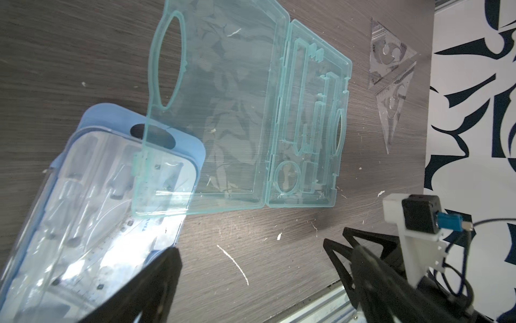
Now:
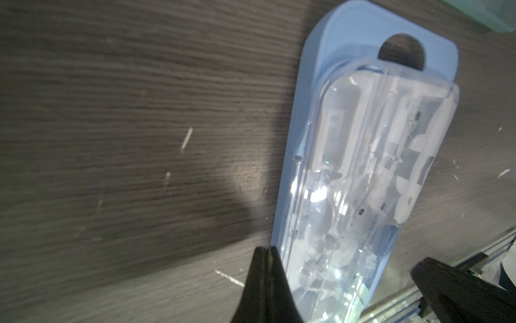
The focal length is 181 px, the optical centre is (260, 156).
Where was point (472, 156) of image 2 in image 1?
[348, 186]
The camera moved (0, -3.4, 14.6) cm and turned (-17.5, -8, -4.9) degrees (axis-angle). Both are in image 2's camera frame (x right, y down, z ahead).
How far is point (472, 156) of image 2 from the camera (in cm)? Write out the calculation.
In image 1: (348, 186)
Lens distortion: small
Corrected for the turn = (348, 186) rotated by (17.5, 8, 4.9) degrees = (380, 140)
Disparity in x = 380 − 472 = -92 px
Pixels from centre = 380 − 260 = 120 px
Depth = (focal length × move right − pixels from centre × move ahead) / disparity = (181 × 0 − 120 × 14.6) / (-92) = (0 − 1752) / (-92) = -1752 / (-92) = 19.0 cm
